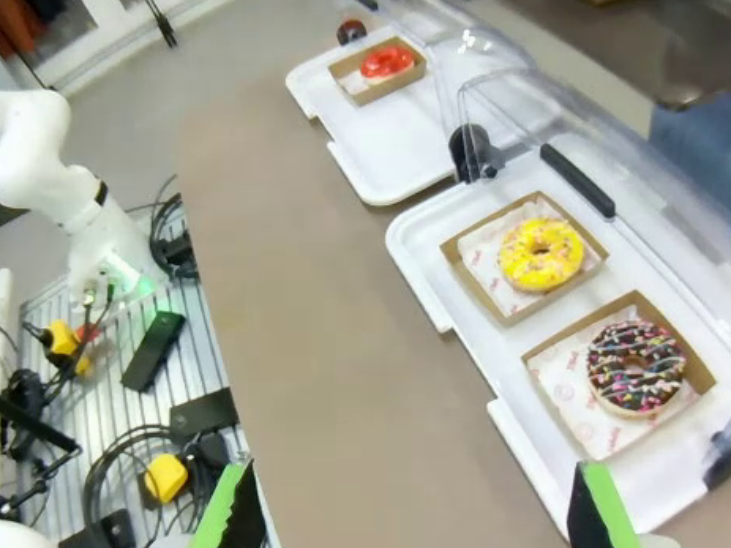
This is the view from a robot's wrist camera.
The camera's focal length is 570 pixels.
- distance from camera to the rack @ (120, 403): 894 millimetres
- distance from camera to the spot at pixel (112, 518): 740 millimetres
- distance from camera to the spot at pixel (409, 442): 545 millimetres
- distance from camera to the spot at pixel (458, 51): 645 millimetres
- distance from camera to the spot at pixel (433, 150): 786 millimetres
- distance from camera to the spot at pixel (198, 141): 1023 millimetres
